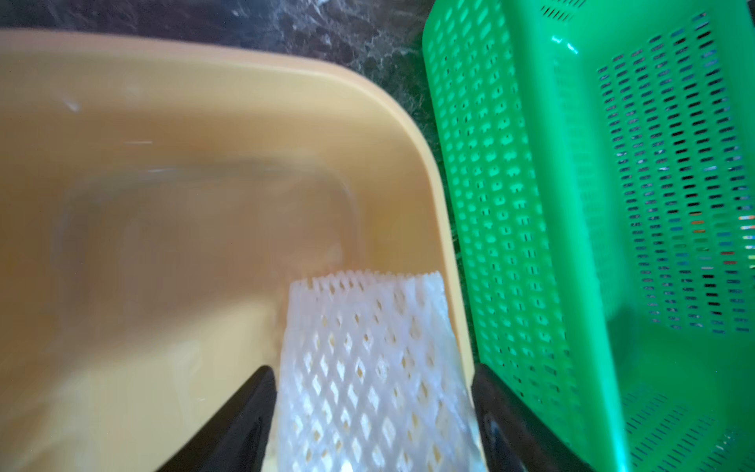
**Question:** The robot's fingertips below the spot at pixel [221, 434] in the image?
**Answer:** No.

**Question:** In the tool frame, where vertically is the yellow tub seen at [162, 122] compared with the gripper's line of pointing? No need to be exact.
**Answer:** 77 millimeters up in the tool frame.

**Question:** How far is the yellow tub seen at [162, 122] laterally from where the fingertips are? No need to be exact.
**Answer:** 79 millimeters to the left.

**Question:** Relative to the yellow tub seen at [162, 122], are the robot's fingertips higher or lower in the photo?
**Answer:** In the photo, the robot's fingertips appear lower than the yellow tub seen at [162, 122].

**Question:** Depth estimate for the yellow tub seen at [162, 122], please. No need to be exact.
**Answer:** Looks like 100 millimeters.

